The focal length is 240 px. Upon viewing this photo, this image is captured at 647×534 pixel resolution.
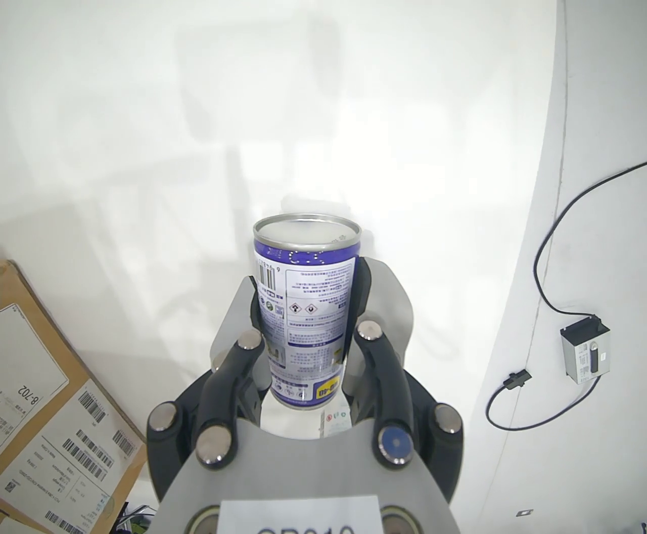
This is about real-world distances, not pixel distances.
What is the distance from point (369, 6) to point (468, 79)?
0.051 metres

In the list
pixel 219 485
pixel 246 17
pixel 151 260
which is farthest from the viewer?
pixel 151 260

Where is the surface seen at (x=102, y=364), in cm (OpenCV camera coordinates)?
(-17.2, 7.8, 18.7)

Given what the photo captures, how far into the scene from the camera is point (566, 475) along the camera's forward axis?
123.3 cm

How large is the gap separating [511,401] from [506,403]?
2.0cm

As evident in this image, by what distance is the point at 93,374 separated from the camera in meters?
0.193

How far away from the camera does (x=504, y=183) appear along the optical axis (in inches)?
4.54

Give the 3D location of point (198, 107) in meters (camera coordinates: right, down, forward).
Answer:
(-0.055, -0.073, 0.107)

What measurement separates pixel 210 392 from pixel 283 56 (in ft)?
0.423

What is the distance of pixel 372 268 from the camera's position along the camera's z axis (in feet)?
0.347

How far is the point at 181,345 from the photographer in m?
0.174

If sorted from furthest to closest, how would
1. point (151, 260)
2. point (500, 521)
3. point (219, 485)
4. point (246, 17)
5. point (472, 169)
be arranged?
point (500, 521) > point (151, 260) > point (472, 169) > point (246, 17) > point (219, 485)

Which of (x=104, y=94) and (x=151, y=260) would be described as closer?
(x=104, y=94)

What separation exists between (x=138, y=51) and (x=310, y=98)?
0.079 metres

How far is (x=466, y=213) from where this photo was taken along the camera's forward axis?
12.3cm

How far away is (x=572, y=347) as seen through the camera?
81.1 centimetres

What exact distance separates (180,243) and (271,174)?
6.8cm

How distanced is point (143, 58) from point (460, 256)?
0.183 m

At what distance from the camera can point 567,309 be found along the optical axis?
0.806 m

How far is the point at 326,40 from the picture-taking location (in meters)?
0.094

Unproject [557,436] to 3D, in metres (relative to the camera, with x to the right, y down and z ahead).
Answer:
(1.173, 0.827, 1.083)

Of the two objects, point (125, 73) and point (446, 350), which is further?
point (446, 350)

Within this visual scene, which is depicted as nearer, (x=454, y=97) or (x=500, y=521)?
(x=454, y=97)
